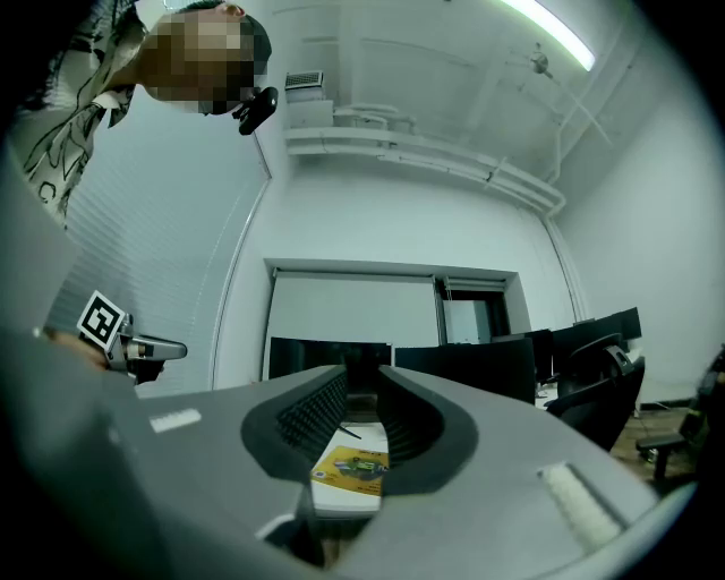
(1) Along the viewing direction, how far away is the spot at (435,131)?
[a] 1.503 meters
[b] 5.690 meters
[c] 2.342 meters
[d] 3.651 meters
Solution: a
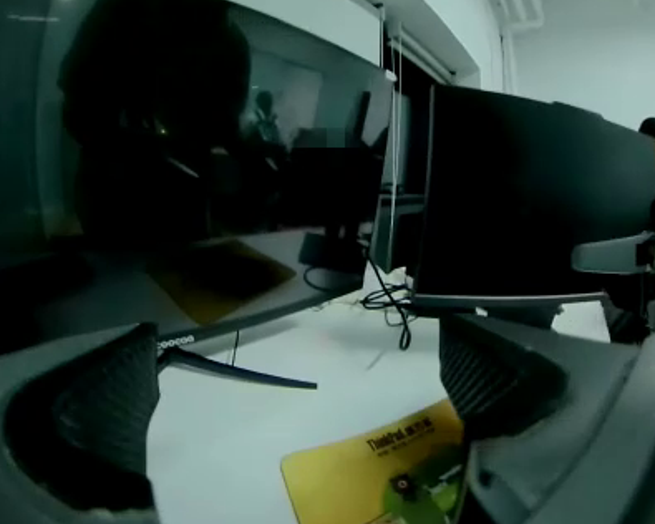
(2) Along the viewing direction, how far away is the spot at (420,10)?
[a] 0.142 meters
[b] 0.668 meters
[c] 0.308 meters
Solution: b
